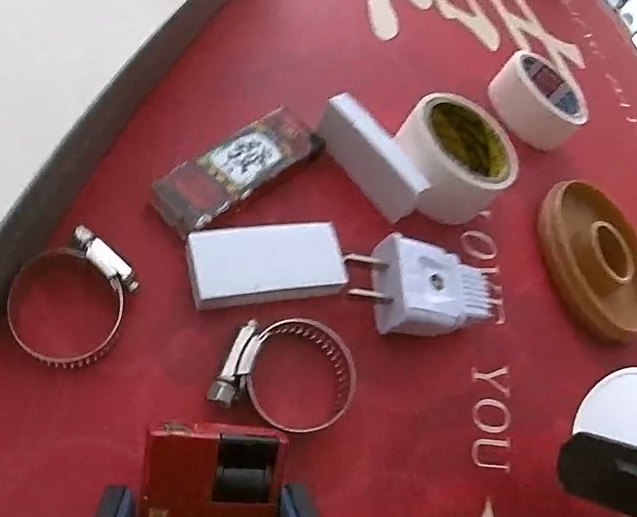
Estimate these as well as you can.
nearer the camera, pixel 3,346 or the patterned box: pixel 3,346
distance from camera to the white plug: 16.7 centimeters
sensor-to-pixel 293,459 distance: 14.6 centimeters
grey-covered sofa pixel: grey-covered sofa not found
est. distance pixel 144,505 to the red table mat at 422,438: 10.1 centimeters
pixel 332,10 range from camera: 26.1 centimeters
